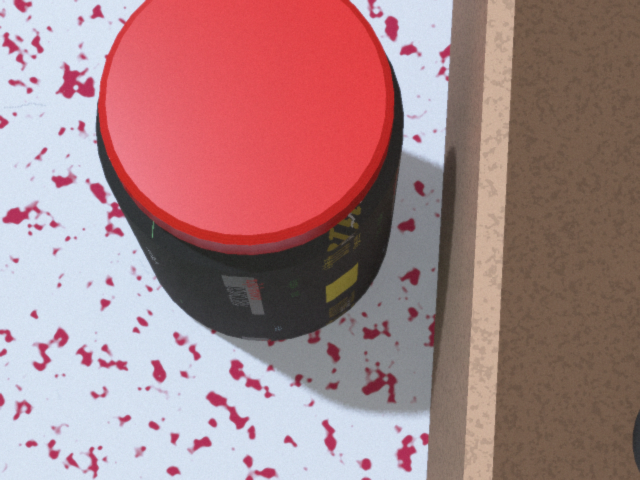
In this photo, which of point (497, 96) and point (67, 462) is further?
point (67, 462)

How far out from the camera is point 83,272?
54.6 cm

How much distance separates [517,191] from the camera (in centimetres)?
54.7

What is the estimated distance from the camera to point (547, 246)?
54.3 cm

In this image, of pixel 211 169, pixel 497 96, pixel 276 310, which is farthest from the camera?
pixel 276 310

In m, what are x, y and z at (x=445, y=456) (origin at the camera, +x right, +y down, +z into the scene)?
(0.031, 0.053, 0.435)

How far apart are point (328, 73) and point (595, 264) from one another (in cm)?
15.4

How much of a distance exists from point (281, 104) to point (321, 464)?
152 millimetres

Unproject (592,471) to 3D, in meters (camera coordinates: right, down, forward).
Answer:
(0.081, 0.069, 0.529)

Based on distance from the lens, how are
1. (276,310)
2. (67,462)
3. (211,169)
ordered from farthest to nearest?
(67,462) → (276,310) → (211,169)

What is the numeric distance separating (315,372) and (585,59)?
12.9 cm

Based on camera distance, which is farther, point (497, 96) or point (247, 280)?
point (247, 280)

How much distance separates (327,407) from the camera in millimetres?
536

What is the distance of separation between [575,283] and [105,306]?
5.65 inches

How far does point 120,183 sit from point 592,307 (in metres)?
0.172

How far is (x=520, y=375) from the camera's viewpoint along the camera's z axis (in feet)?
1.755

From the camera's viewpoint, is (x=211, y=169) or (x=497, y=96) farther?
(x=211, y=169)

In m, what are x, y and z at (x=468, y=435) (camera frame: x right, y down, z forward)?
(0.030, 0.040, 0.365)

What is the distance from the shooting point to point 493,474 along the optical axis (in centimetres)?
52.9

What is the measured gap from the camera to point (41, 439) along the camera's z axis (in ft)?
1.756

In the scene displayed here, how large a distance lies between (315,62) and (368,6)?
5.79 inches

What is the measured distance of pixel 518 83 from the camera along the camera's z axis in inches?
21.82

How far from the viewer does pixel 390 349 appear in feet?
1.772
